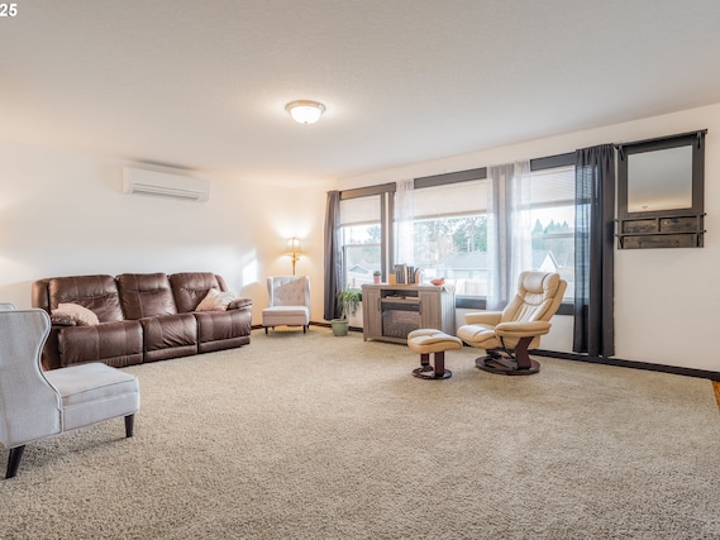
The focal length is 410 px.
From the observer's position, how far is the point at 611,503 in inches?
72.4

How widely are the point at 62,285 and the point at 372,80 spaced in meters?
4.12

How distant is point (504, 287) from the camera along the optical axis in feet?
16.3

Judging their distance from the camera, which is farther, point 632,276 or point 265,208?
point 265,208

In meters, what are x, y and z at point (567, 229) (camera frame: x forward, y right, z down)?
(4.61, 2.35, -0.46)

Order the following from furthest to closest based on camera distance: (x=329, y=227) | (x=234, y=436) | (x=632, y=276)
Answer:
(x=329, y=227)
(x=632, y=276)
(x=234, y=436)

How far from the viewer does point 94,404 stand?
2477mm

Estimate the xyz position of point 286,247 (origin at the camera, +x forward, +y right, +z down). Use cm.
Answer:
(728, -130, -41)

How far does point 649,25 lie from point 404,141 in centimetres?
262

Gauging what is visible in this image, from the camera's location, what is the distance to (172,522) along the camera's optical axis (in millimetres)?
1770

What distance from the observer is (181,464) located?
7.53 ft

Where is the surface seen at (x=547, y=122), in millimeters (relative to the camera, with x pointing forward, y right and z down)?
(4139, 1907, -1507)

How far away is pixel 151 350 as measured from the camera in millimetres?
4722

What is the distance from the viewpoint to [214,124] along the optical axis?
4.10 m

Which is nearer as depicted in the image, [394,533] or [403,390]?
[394,533]

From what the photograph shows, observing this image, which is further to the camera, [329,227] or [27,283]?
[329,227]

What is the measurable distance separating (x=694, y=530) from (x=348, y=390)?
2.39 metres

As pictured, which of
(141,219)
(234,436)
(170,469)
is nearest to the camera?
(170,469)

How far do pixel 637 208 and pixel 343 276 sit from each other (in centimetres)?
422

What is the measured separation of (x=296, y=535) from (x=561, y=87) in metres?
3.58

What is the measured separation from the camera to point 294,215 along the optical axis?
7553 mm

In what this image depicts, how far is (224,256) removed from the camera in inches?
258

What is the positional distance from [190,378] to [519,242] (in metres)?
3.92
